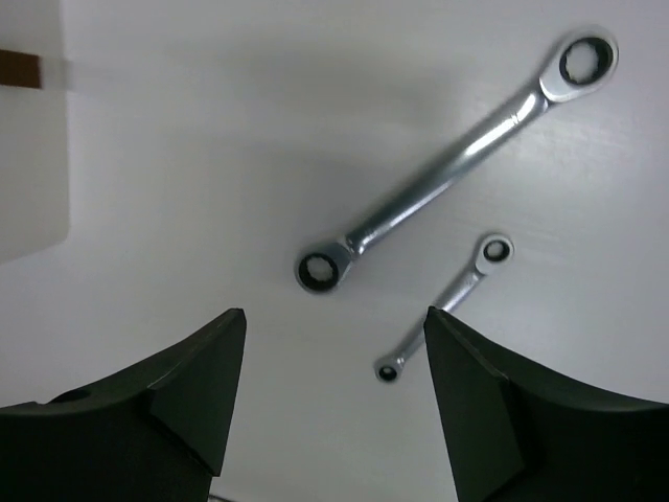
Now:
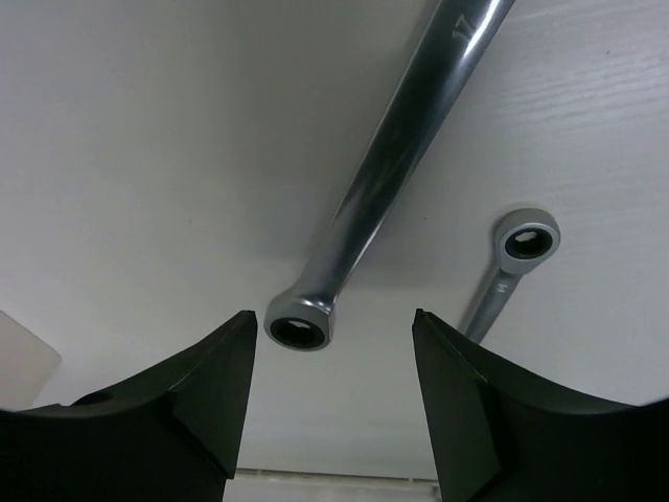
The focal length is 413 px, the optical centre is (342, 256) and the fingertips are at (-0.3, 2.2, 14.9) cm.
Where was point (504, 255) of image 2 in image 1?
[480, 257]
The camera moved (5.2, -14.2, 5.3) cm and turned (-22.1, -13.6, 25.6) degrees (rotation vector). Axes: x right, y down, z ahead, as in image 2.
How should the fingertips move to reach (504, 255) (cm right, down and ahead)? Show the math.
In image 1: (480, 257)
Lens distortion: small
With the camera's turn undone = (480, 257) rotated by (22.1, 13.6, -25.6) degrees = (565, -20)
Parallax in y = -20 − 255 = -275 px
Pixels from centre = -20 − 256 = -276 px
Depth = (focal length × move down − pixels from centre × move ahead) ÷ parallax = (413 × (-14.2) − (-276) × 5.3) ÷ (-275) = (-5864.6 − (-1462.8)) ÷ (-275) = -4401.8 ÷ (-275) = 16.0 cm
Right of the camera = (x − centre x) × depth ÷ focal length = (504 − 342) × 16.0 ÷ 413 = 6.3 cm
Down from the camera = (y − centre y) × depth ÷ focal length = (255 − 256) × 16.0 ÷ 413 = 0.0 cm
Offset = (right, down, depth) − fingertips = (6.3, 0.0, 16.0) − (-0.3, 2.2, 14.9) = (6.6, -2.2, 1.1) cm
Between the fingers? no
